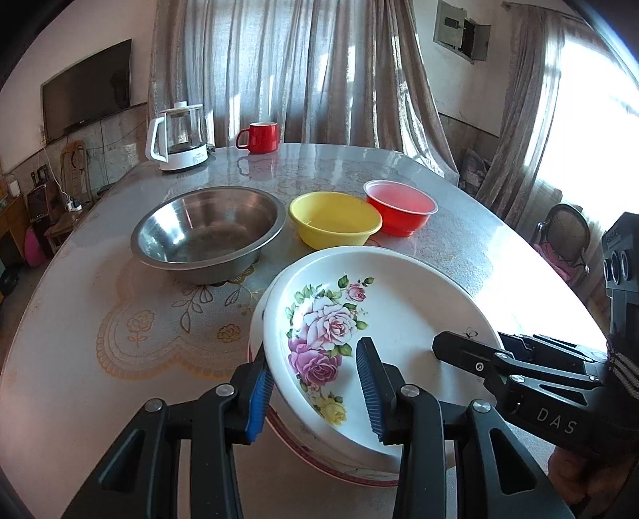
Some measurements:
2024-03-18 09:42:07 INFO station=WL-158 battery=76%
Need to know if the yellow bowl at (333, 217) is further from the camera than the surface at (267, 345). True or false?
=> true
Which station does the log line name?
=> The log line names station WL-158.
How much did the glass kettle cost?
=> Can't tell from the photo.
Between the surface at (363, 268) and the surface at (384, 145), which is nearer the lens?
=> the surface at (363, 268)
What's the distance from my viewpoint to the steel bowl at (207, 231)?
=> around 285 millimetres
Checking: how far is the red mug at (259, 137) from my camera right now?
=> around 577 millimetres
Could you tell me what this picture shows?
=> A black gripper reaches toward floral dishes on a table that also holds several bowls, a mug and a glass kettle, in a room with curtained windows.
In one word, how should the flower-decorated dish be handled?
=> Gently
